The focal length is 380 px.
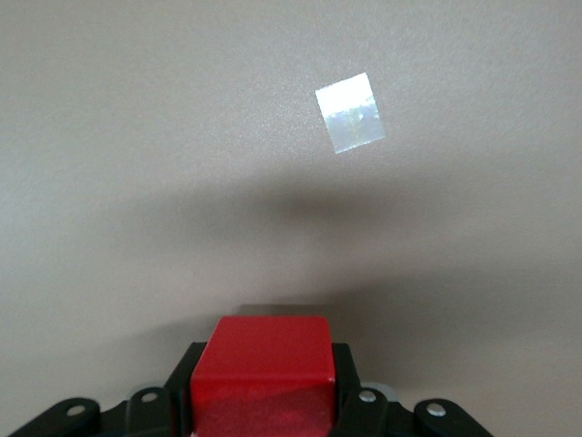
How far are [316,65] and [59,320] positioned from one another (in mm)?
183

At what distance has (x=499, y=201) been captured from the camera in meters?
0.17

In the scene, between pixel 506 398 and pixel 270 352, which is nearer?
pixel 270 352

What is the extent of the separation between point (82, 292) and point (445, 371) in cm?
18.9

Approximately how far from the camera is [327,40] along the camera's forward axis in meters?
0.16

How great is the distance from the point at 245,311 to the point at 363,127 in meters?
0.11

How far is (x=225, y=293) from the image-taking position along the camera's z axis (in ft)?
0.61

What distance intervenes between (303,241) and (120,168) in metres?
0.10

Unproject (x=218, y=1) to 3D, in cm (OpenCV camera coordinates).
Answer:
(-3.2, -9.6, 16.5)

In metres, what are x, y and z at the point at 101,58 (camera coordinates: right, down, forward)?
(-0.088, -0.074, 0.172)

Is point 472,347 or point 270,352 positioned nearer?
point 270,352

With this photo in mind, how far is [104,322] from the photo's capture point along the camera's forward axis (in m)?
0.19

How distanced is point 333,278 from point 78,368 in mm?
146

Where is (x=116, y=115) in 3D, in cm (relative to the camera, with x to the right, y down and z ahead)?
(-8.2, -4.8, 17.6)

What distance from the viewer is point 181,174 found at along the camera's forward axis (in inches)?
7.03

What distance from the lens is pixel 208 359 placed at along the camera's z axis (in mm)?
134

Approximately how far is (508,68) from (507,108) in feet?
0.06

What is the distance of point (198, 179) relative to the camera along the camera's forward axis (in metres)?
0.18

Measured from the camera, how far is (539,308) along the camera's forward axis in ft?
0.58

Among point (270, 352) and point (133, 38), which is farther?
point (133, 38)

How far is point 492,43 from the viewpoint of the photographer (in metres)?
0.16
